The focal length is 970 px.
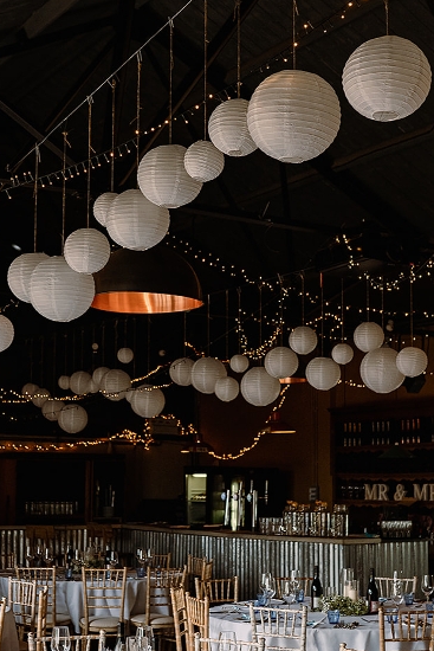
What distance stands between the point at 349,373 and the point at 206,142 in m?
11.8

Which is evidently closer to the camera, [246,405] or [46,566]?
[46,566]

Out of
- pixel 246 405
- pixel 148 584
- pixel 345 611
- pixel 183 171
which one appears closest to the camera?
pixel 183 171

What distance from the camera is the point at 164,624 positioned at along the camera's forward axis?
9.75 meters

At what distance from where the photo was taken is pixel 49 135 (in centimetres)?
730

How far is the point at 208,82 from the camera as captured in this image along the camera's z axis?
35.4ft

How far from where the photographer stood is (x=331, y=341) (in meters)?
14.3

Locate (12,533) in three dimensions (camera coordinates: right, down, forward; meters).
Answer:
(-2.87, 2.91, 13.29)

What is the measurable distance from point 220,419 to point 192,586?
548 centimetres

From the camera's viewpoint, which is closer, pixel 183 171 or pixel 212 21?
pixel 183 171

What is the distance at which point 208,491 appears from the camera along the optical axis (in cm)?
1670

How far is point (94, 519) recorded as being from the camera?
16814 mm

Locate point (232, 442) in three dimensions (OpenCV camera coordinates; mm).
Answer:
(276, 2093, 17228)

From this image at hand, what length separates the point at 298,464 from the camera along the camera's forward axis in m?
17.2

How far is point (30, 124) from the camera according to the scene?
286 inches

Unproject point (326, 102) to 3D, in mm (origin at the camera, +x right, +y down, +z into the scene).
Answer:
(426, -861, 3839)

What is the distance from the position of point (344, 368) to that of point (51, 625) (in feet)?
28.4

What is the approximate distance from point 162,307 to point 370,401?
33.6 ft

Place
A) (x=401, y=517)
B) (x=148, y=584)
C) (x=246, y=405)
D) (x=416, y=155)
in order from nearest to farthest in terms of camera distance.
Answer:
(x=148, y=584), (x=416, y=155), (x=401, y=517), (x=246, y=405)

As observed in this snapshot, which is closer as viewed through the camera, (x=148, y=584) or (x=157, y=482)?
(x=148, y=584)

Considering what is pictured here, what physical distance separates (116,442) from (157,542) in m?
3.62

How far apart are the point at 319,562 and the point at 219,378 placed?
2782 mm

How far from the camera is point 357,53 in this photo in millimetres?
3873
